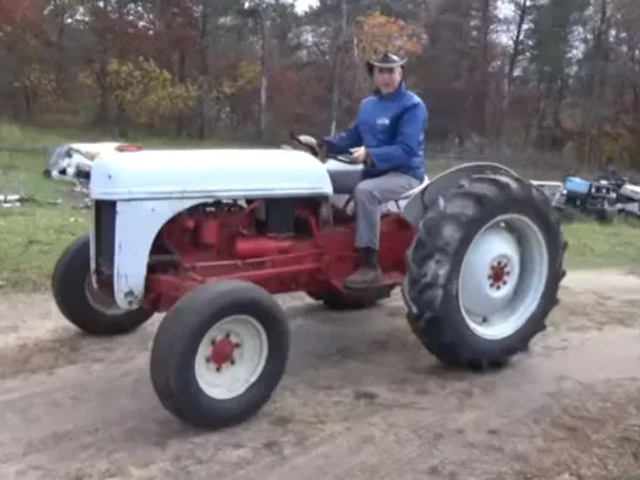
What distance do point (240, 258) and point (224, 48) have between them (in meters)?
24.0

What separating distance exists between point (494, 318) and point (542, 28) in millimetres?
25882

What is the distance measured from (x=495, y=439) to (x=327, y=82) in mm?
23811

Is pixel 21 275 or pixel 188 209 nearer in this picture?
pixel 188 209

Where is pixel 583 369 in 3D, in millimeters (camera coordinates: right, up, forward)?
(1572, -772, 5426)

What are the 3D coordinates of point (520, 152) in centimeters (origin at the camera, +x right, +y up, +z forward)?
(633, 274, 2870)

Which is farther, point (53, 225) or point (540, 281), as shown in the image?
point (53, 225)

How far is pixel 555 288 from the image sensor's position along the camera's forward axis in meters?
5.65

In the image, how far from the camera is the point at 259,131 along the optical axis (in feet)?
86.0

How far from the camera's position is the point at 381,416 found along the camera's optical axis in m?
4.44

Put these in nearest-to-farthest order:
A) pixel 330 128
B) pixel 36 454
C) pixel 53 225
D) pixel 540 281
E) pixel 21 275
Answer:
pixel 36 454
pixel 540 281
pixel 21 275
pixel 53 225
pixel 330 128

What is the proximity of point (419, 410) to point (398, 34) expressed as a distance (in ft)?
78.9

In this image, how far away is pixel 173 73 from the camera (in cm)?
2749

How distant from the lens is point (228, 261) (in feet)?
16.0

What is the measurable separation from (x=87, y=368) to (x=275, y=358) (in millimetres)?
1245

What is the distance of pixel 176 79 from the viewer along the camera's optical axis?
89.8 ft

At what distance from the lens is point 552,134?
3066 centimetres

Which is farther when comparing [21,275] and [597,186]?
[597,186]

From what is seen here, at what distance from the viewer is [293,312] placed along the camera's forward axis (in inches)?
256

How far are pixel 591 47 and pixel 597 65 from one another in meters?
0.63

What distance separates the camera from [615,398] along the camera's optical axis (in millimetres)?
4883

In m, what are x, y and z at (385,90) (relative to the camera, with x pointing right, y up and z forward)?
(0.38, 0.87, 5.31)

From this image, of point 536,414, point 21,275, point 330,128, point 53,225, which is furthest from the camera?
point 330,128
